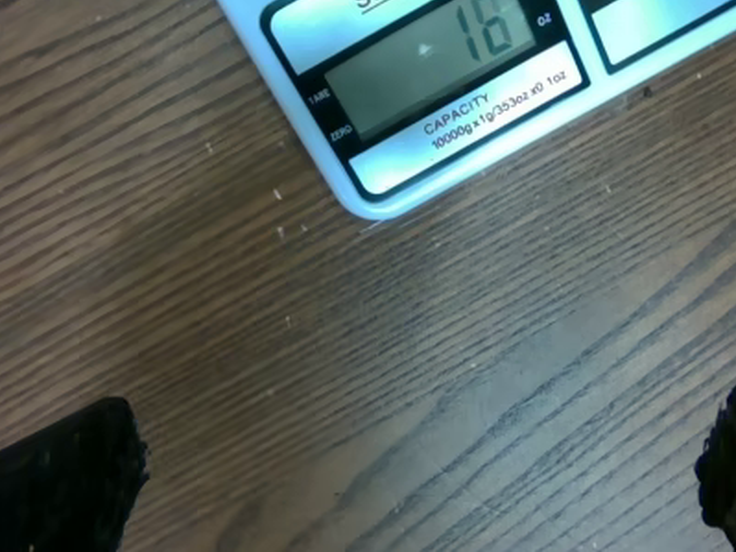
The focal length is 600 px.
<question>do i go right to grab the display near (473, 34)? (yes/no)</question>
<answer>Yes</answer>
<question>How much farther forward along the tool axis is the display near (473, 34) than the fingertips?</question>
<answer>0.085m</answer>
